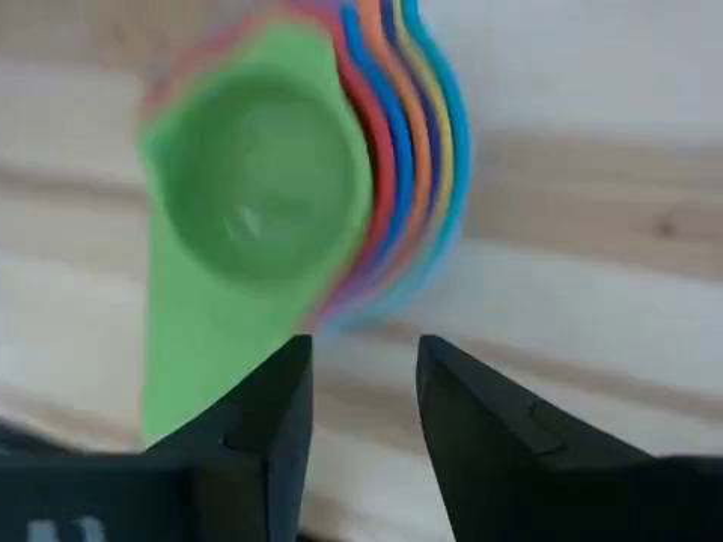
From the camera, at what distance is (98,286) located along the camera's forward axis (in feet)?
0.701

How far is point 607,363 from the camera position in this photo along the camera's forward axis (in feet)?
0.547

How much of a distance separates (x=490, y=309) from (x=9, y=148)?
0.723ft

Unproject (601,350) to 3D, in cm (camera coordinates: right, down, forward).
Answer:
(7.8, 2.6, 16.6)

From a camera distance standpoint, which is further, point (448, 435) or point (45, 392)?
point (45, 392)

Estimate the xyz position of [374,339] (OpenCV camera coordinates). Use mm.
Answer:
(4, 26, 186)

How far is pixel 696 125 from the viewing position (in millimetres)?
147

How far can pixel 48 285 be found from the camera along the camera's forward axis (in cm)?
22.1

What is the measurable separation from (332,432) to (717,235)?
14.7cm

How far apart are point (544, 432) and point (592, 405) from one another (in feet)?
0.394

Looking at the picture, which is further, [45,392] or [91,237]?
[45,392]

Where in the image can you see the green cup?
(262, 187)

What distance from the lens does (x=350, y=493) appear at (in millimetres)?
202

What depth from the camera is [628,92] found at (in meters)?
0.149

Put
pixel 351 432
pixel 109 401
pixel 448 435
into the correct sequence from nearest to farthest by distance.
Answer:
1. pixel 448 435
2. pixel 351 432
3. pixel 109 401

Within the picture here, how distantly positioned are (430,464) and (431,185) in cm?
12.4

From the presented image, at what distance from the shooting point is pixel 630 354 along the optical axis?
164mm

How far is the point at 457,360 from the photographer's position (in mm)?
92
